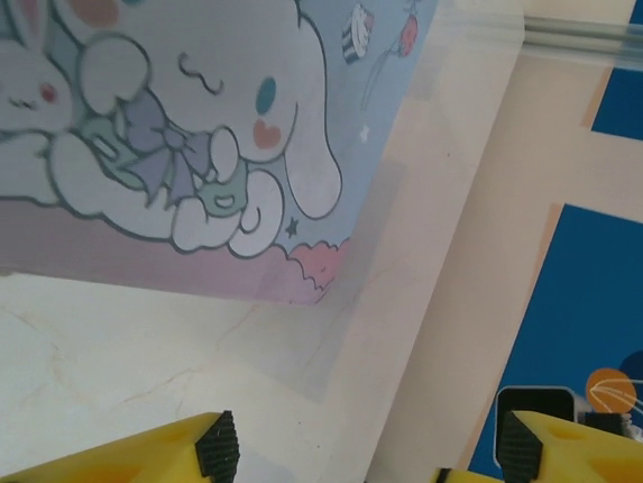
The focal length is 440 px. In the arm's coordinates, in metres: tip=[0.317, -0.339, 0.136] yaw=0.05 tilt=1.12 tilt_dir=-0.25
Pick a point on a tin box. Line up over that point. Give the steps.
Tin box: at (168, 135)
Where the gripper would land: (27, 274)
Gap right in the picture ≈ 0.008 m
Gap up in the picture ≈ 0.056 m
Picture right, in the arm's axes = (cos(yaw), sin(yaw)) = (cos(0.05), sin(0.05)) = (0.999, 0.050)
Picture up, in the arm's axes = (-sin(yaw), cos(yaw)) = (-0.050, 0.999)
Move = gap right * picture right + gap up * picture up = 0.008 * (0.999, 0.050) + 0.056 * (-0.050, 0.999) = (0.005, 0.056) m
Goal = tip + move = (0.317, -0.339) + (0.005, 0.056) = (0.322, -0.283) m
Distance to move = sqrt(0.005^2 + 0.056^2) = 0.056 m
Lined up already (within 0.02 m)? 0.056 >= 0.02, so no
